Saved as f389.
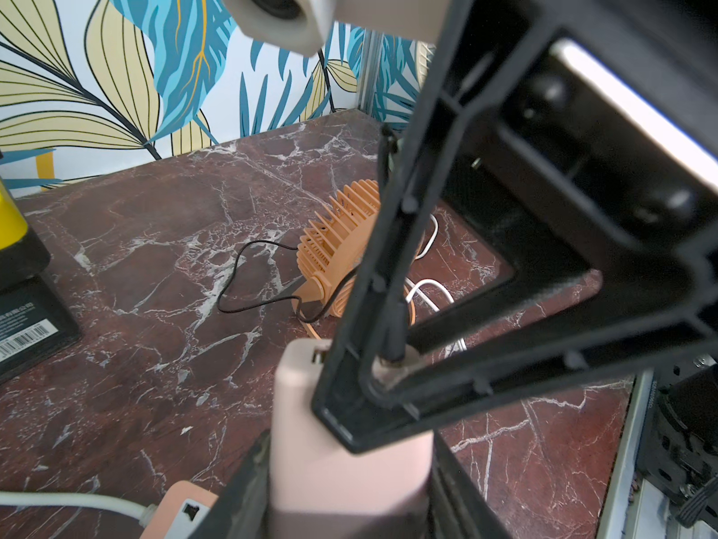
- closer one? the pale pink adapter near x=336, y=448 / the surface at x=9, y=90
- The pale pink adapter near x=336, y=448.
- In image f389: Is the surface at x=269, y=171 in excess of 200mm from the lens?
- Yes.
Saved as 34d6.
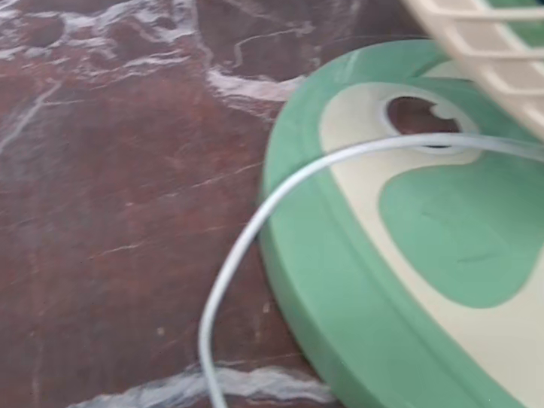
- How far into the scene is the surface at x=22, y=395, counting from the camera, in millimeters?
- That's 171mm.
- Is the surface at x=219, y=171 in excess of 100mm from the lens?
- Yes.
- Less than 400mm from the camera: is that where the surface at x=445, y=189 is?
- Yes.
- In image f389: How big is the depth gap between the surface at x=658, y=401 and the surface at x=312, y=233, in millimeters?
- Approximately 62mm.
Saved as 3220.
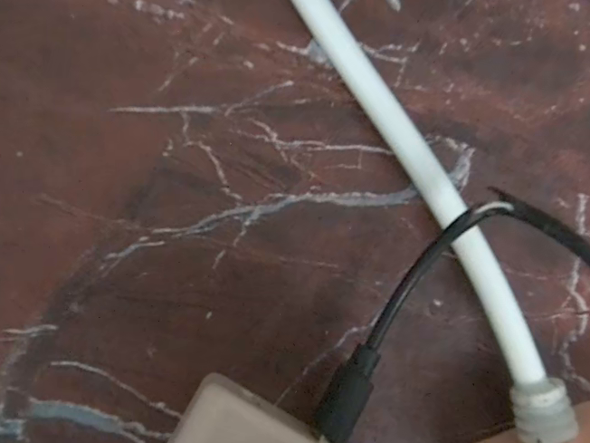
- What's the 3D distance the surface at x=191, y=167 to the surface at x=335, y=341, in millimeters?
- Somewhere around 53mm.
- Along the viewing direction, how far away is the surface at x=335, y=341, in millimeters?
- 149mm or so.
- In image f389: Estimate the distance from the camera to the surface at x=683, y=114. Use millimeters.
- Its depth is about 41mm.
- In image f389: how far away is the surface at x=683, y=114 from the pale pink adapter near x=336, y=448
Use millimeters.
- Straight line: 80mm.
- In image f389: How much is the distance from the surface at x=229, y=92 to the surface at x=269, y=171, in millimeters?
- The distance is about 176mm.
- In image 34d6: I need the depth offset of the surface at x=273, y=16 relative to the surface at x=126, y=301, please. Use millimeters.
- by 122mm
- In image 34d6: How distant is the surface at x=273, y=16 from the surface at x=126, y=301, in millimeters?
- My estimate is 198mm.
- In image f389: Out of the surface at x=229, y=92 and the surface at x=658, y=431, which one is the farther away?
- The surface at x=229, y=92 is the more distant one.
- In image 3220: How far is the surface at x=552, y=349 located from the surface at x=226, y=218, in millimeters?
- About 88mm.
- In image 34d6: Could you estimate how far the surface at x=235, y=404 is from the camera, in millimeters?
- Maybe 180mm.
